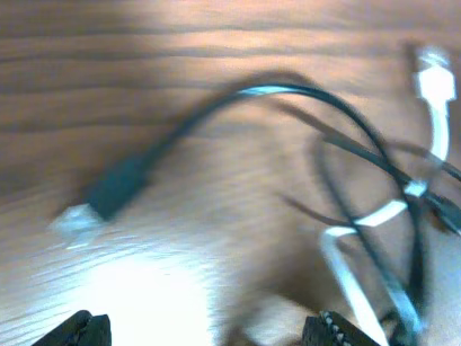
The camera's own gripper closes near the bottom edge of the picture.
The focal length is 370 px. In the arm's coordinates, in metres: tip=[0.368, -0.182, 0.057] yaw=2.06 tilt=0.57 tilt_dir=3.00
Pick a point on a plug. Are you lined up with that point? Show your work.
Plug: pixel (452, 219)
Going straight down, the gripper lands at: (153, 281)
Gap right in the image ≈ 0.174 m
Gap up in the image ≈ 0.025 m
Image right, in the arm's axes = (cos(yaw), sin(yaw)) = (cos(2.06), sin(2.06)) = (-0.470, 0.883)
Image up, in the arm's axes = (-sin(yaw), cos(yaw)) = (-0.883, -0.470)
Move = gap right * image right + gap up * image up = 0.174 * (-0.470, 0.883) + 0.025 * (-0.883, -0.470) = (-0.104, 0.142) m
Goal = tip + move = (0.368, -0.182) + (-0.104, 0.142) = (0.264, -0.040) m
Distance to move = sqrt((-0.104)^2 + 0.142^2) = 0.176 m
Lined up (within 0.02 m)? 0.176 >= 0.02, so no
